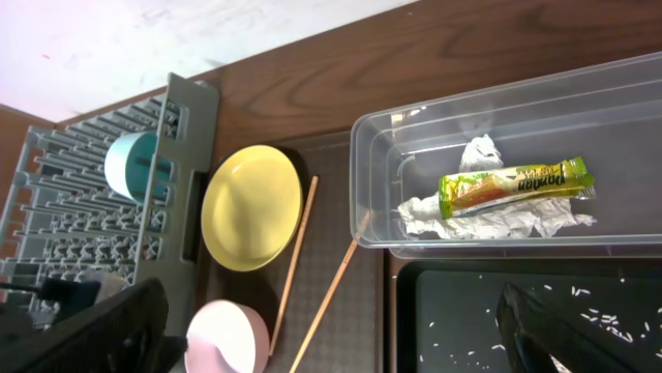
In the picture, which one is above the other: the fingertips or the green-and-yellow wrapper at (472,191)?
the green-and-yellow wrapper at (472,191)
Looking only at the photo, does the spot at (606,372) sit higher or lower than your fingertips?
lower
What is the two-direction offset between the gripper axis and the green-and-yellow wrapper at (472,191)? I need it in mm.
right 142 mm, down 72 mm
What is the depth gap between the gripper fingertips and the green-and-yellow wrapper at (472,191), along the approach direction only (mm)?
229 mm
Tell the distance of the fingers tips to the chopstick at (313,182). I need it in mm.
371 mm
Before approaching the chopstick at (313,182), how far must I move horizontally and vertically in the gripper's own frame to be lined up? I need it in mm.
left 22 mm, down 118 mm
